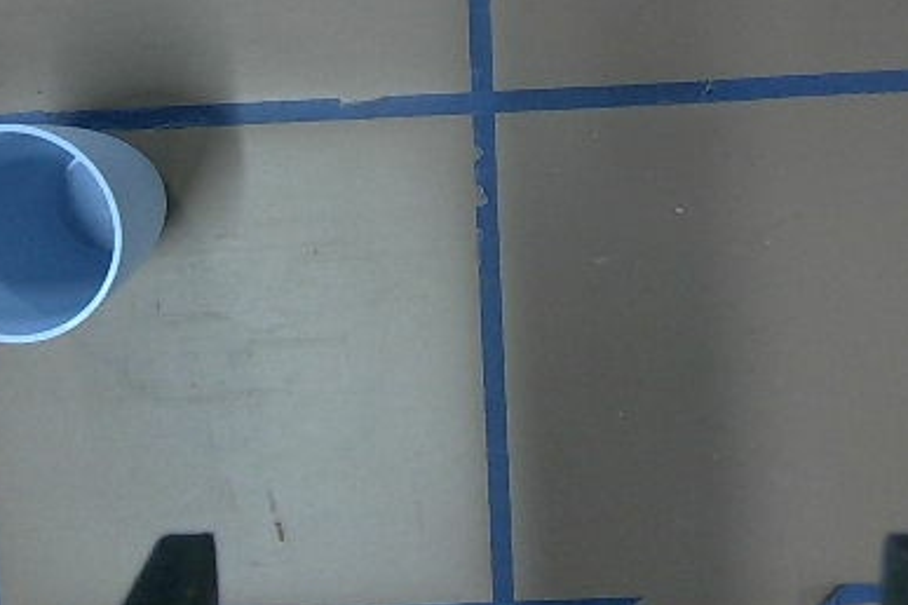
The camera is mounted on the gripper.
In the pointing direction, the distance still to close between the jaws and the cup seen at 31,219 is 31.6 cm.
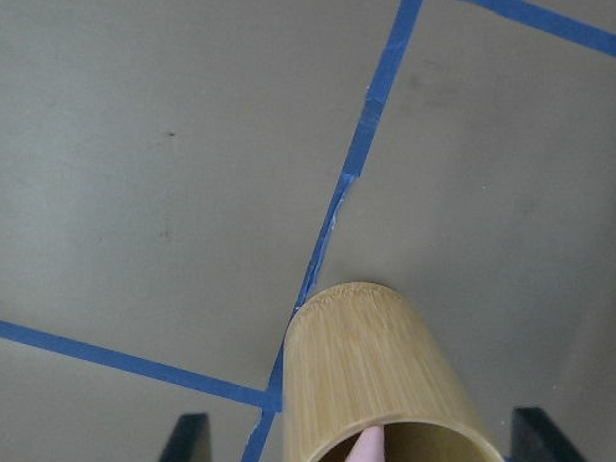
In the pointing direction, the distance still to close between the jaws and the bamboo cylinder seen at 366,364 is 6.6 cm.
